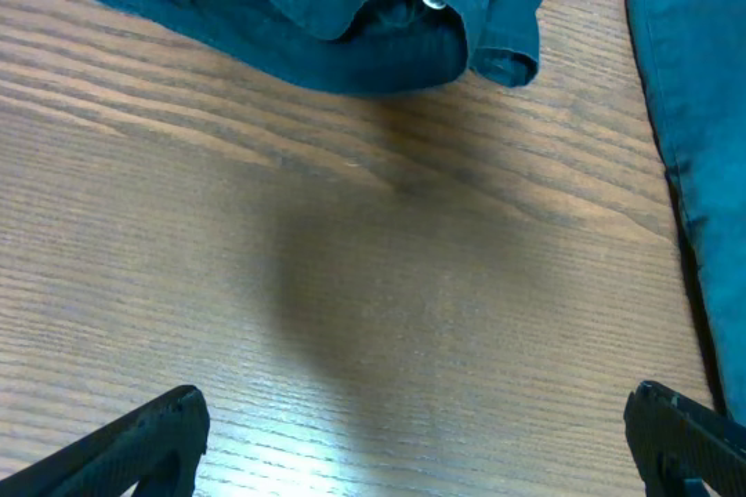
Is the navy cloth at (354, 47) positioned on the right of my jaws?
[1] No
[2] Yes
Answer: 1
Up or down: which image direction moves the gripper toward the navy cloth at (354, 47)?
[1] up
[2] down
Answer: 1
